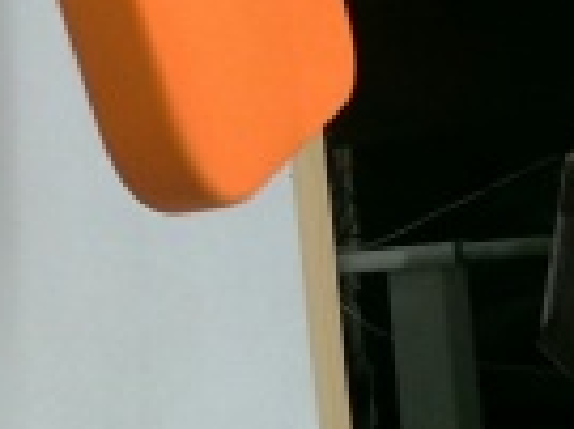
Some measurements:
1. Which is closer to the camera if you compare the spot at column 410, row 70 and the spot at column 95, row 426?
spot at column 95, row 426
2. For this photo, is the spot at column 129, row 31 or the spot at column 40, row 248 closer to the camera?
spot at column 129, row 31
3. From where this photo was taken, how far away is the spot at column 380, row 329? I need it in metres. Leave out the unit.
1.85
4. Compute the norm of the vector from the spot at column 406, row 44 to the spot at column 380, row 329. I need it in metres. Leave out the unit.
0.57
